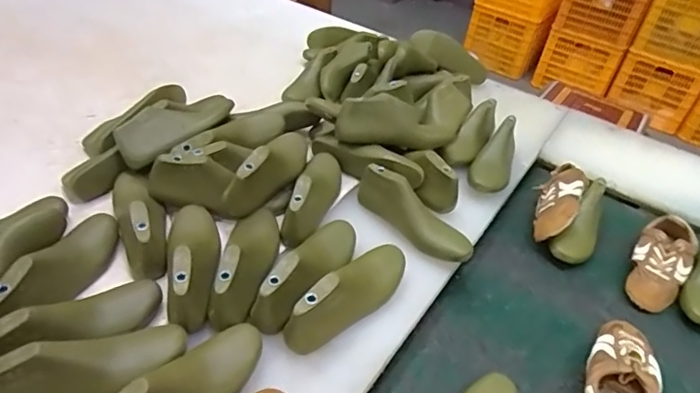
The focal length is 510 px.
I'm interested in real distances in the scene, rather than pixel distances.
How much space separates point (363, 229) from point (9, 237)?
0.528 meters

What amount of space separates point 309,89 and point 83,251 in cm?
61.3

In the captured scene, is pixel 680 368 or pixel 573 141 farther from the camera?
pixel 573 141

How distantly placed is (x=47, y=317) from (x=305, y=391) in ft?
1.050

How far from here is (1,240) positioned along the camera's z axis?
67.3cm

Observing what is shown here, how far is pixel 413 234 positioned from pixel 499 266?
19.1 cm

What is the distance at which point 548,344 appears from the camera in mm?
800

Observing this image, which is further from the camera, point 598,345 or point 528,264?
point 528,264

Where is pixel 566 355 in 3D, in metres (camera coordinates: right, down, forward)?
(0.328, 0.241, 0.786)

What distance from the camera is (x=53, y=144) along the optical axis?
3.133 ft

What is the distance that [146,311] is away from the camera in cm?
68.2

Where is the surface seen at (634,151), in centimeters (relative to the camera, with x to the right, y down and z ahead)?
(66.8, -10.7, 121.9)

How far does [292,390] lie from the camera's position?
630 millimetres

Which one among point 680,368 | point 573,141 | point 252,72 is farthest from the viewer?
point 252,72

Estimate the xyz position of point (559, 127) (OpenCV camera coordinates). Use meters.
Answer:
(0.497, -0.164, 1.228)

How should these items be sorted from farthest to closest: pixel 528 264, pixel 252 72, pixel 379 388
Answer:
pixel 252 72, pixel 528 264, pixel 379 388

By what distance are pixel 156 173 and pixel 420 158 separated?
0.446 meters

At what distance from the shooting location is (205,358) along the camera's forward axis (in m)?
0.610

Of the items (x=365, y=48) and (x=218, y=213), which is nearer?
(x=218, y=213)

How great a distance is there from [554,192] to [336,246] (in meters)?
0.469

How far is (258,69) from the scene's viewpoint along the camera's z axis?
1.447m

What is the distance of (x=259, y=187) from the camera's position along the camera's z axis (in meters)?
0.795

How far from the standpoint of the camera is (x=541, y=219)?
3.134ft
